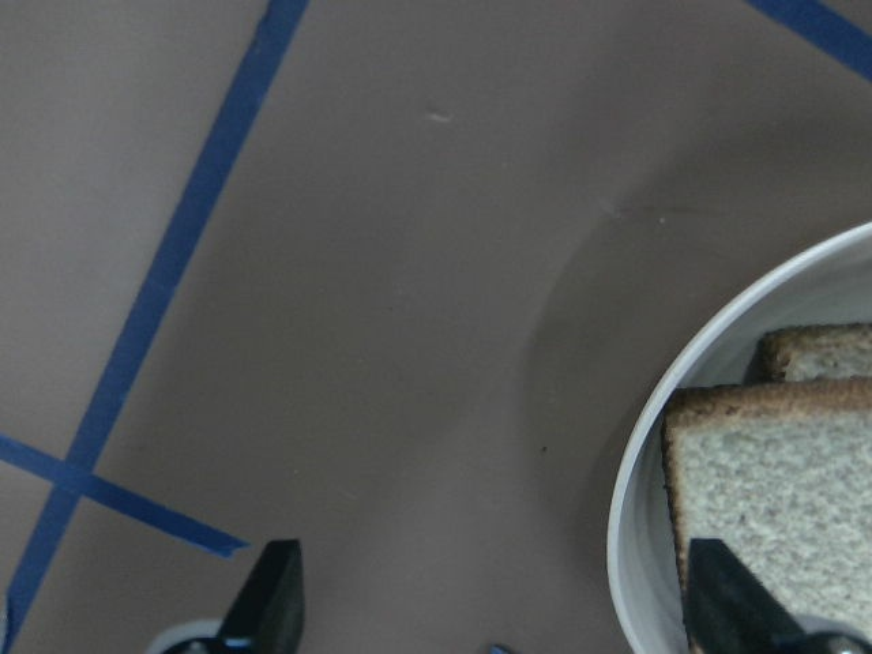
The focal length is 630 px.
Q1. Does the end effector need a leftward or rightward shift to align with the bread at <784, 497>? Reply in plain English.
A1. right

Q2. How far forward until the jaws are level with the bread at <784, 497>? [inches] Reply in plain English.
A2. Something like 0.8 in.

